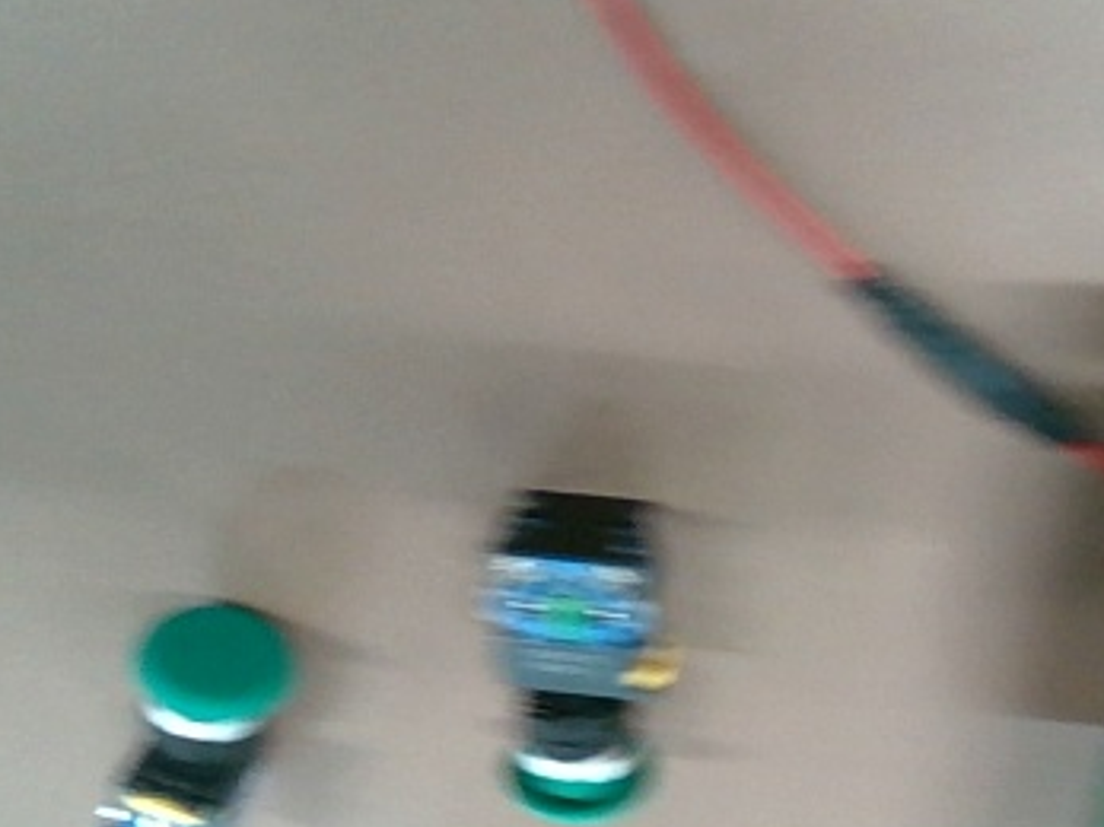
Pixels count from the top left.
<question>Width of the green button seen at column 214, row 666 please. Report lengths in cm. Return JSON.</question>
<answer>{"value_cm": 3.8}</answer>
